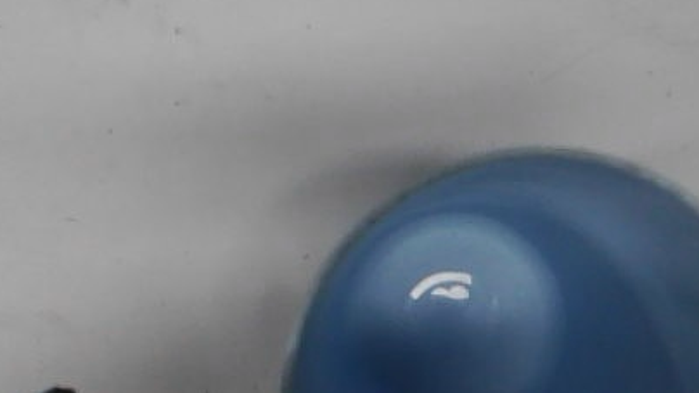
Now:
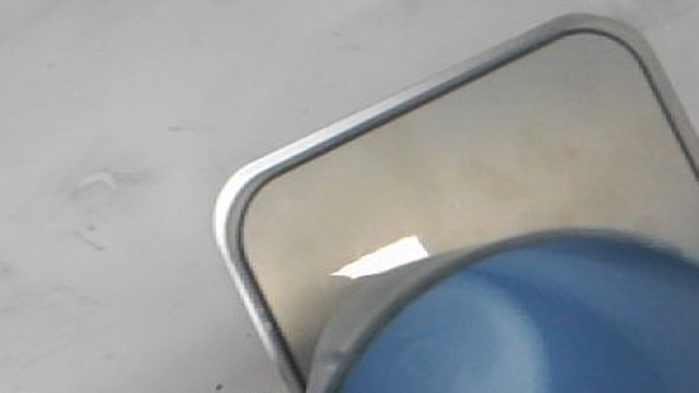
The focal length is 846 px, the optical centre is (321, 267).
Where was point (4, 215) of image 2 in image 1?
out of view
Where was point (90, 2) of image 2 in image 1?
out of view
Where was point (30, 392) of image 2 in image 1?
[666, 84]
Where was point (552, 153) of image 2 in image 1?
out of view
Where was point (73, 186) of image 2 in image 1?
out of view
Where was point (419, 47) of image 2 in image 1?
out of view
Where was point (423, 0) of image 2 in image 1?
out of view
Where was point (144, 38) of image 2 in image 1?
out of view
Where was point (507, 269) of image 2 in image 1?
moved
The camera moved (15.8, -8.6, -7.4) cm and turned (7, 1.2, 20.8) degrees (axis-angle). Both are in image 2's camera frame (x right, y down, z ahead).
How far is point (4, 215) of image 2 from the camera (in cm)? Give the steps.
Same point in image 1: out of view, so can't triangulate
Estimated depth ≈ 28.7 cm
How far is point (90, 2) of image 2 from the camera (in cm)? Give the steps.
Same point in image 1: out of view, so can't triangulate
Estimated depth ≈ 29.2 cm
